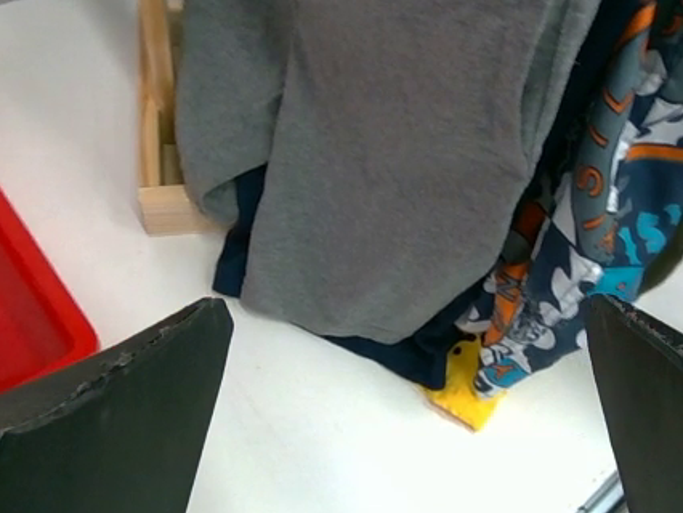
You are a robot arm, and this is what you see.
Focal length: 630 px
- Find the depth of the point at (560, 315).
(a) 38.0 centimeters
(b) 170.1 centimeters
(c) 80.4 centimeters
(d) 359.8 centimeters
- a
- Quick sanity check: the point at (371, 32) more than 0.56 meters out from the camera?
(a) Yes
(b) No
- b
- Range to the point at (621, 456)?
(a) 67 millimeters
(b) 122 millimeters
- b
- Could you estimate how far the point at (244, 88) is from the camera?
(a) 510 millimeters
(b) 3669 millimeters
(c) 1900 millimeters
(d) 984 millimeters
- a
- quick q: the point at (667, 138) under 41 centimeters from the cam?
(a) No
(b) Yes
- b
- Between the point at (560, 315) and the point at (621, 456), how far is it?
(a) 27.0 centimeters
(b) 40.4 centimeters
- a
